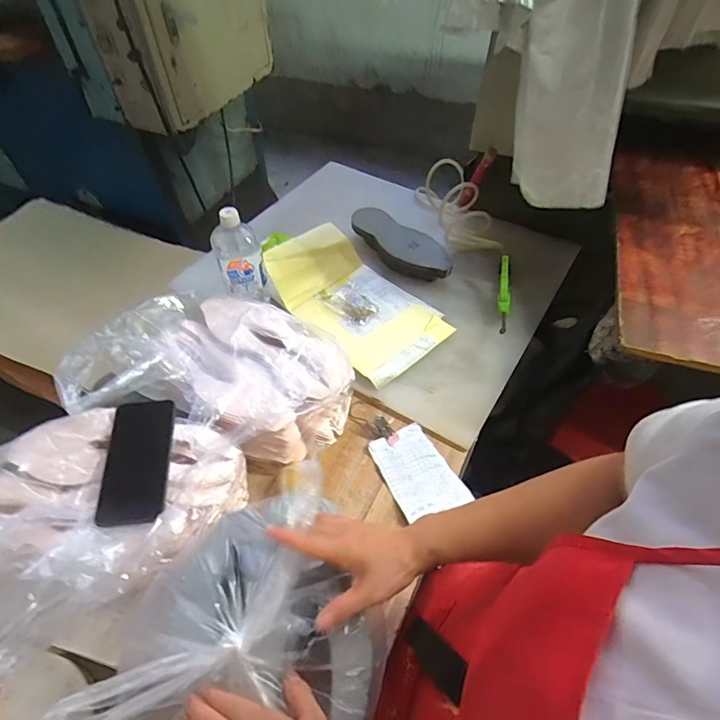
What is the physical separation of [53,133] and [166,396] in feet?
4.243

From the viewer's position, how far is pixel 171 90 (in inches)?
43.07

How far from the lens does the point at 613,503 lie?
409 mm

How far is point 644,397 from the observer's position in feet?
3.073

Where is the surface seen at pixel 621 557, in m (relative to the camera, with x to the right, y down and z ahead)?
(0.142, 0.107, 0.246)

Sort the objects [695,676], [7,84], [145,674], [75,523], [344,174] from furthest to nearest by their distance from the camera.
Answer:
[7,84] > [344,174] > [75,523] > [145,674] > [695,676]

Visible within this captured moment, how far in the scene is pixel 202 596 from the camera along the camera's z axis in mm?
454

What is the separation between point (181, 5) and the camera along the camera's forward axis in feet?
3.292

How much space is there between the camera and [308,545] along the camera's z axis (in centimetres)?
43.1

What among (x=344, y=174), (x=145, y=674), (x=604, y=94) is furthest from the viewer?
(x=344, y=174)

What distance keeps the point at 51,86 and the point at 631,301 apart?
1572 millimetres

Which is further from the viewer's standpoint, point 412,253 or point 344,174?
point 344,174

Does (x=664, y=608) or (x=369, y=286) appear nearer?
(x=664, y=608)

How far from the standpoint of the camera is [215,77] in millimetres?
1176

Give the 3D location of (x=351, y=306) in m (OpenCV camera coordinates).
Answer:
(-0.017, -0.104, 0.883)

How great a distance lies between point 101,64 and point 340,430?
41.28 inches

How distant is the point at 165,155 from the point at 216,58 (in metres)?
0.359

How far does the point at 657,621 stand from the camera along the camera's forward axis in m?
0.218

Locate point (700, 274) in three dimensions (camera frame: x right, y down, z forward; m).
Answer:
(0.498, -0.125, 0.661)

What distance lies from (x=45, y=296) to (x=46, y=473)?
1.201 meters

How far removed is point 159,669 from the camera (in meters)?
0.406

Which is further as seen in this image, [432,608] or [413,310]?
[413,310]

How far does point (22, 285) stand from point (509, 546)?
5.432 feet
